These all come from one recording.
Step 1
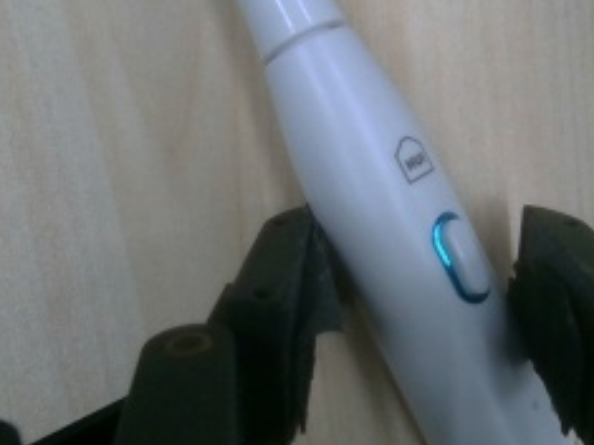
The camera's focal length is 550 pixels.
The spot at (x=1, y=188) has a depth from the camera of 117 millimetres.
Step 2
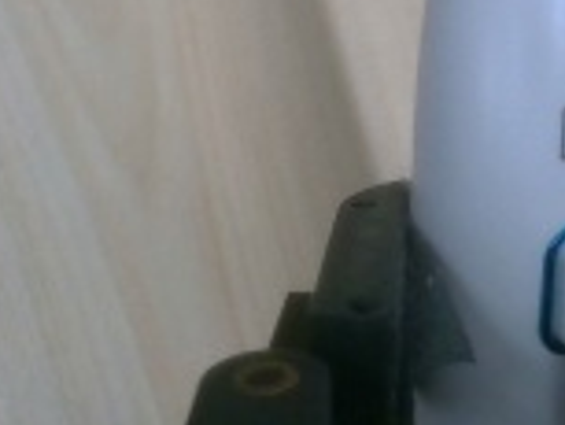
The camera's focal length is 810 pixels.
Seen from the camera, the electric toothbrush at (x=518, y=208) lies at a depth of 81 millimetres.
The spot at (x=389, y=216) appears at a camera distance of 95 millimetres.
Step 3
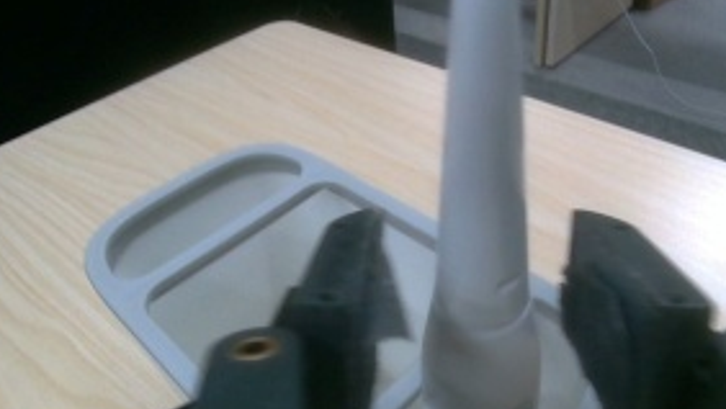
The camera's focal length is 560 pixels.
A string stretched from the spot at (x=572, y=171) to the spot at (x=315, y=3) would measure 924 millimetres.
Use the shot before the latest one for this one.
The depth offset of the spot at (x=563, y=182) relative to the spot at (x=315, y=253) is -96 millimetres.
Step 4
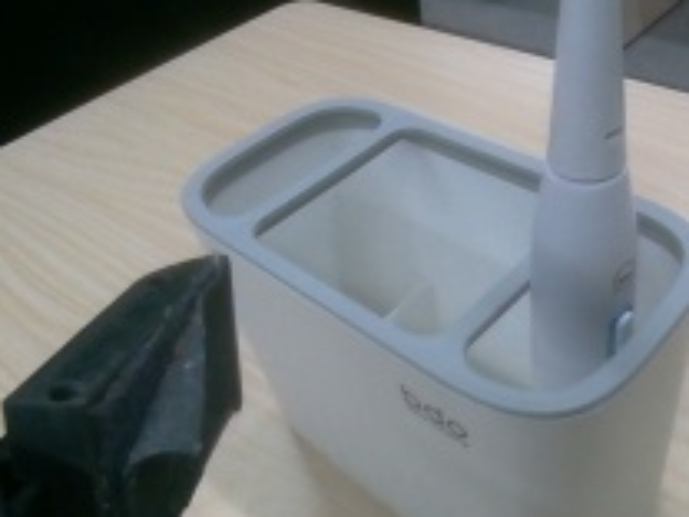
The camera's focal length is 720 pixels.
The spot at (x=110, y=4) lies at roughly 924 millimetres from the camera.
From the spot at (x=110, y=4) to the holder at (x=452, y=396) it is 899 millimetres.
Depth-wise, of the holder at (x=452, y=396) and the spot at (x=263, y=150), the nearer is the holder at (x=452, y=396).
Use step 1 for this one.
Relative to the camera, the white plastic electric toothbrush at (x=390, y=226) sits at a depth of 85 millimetres.
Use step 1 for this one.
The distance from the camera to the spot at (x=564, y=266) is 75 millimetres.
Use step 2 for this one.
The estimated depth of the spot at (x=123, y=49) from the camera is 182 millimetres.
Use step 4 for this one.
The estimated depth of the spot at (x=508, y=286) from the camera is 168 millimetres.
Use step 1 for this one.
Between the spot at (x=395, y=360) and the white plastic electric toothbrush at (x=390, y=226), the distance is 28 millimetres.
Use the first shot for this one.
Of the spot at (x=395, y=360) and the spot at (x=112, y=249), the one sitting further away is the spot at (x=112, y=249).
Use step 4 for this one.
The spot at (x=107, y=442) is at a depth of 69 millimetres.
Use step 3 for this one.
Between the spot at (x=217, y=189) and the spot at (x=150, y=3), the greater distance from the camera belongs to the spot at (x=150, y=3).
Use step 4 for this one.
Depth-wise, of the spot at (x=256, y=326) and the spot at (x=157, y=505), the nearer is the spot at (x=157, y=505).
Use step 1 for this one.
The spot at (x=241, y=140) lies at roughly 114 millimetres from the camera.
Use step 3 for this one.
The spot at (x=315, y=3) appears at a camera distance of 1146 millimetres.
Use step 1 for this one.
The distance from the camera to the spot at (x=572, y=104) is 112 millimetres.
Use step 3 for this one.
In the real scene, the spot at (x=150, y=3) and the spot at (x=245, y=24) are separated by 183 millimetres, point to point.
